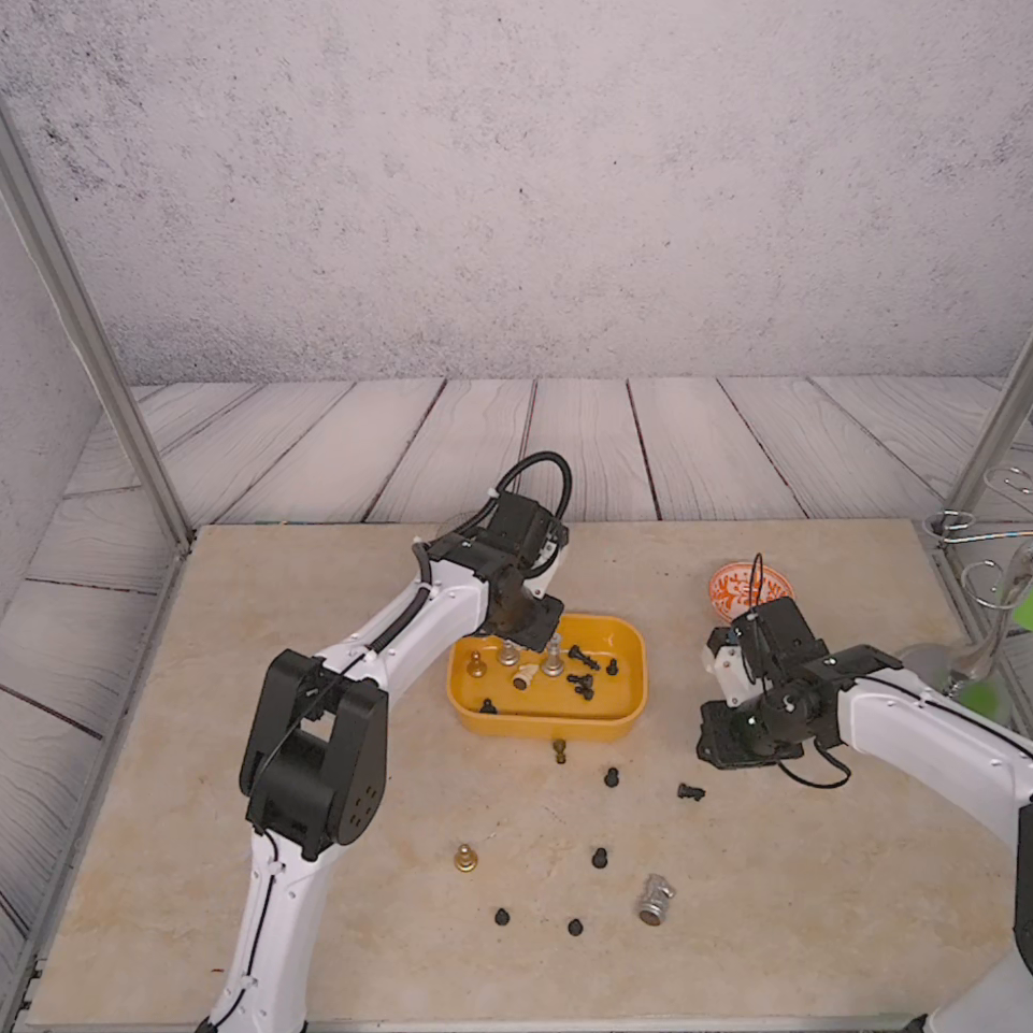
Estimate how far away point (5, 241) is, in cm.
88.3
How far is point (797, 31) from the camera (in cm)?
78.3
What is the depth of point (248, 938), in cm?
62.1
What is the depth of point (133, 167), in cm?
87.3
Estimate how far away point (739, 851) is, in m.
0.913
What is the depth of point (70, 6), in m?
0.768
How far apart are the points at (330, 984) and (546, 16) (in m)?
0.979
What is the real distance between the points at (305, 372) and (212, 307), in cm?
13.4
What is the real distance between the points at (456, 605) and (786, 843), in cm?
49.8
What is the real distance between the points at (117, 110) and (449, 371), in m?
0.449
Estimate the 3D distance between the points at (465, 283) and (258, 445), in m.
0.392
